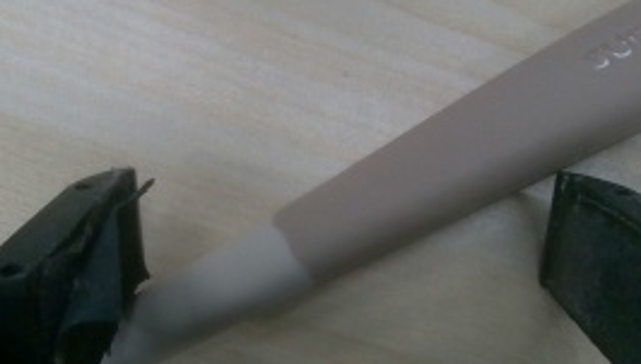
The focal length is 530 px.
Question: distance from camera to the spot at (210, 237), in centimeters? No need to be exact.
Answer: ~11 centimeters

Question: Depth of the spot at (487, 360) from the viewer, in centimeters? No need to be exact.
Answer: ~11 centimeters

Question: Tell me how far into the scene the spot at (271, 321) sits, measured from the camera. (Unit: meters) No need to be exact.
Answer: ~0.11 meters

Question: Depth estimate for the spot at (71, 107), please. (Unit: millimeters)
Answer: ~118 millimeters

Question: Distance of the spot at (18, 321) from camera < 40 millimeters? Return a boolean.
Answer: False

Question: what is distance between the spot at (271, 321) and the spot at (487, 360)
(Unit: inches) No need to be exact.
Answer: ~2 inches

